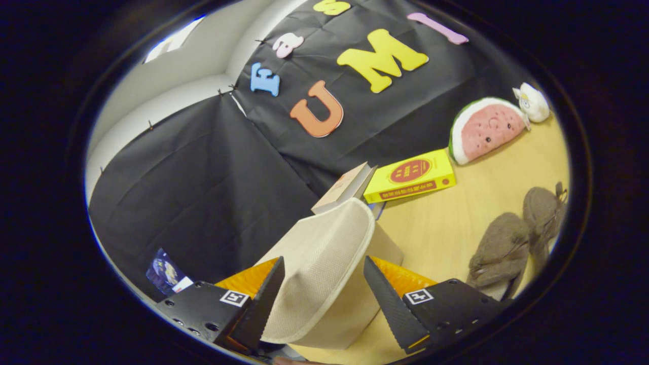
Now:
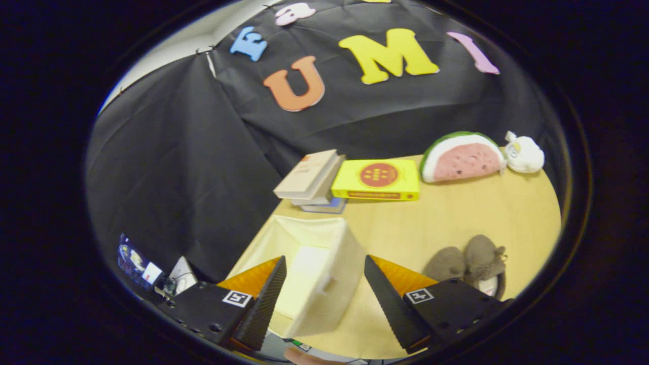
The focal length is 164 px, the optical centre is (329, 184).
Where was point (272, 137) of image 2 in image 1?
[311, 165]
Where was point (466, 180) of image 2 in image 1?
[500, 148]
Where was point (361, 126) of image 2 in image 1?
[388, 135]
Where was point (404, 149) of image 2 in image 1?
[435, 145]
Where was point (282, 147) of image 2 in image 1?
[321, 174]
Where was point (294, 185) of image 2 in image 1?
[328, 199]
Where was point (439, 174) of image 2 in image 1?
[469, 149]
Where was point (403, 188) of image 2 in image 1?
[435, 174]
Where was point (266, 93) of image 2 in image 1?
[295, 124]
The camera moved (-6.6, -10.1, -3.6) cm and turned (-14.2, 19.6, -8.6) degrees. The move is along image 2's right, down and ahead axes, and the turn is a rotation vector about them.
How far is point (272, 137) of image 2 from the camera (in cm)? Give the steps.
In image 1: (311, 165)
Lens distortion: too large to triangulate
Depth by eye ~ 97.1 cm
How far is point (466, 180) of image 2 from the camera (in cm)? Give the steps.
In image 1: (500, 148)
Lens distortion: too large to triangulate
Depth by eye ~ 38.2 cm
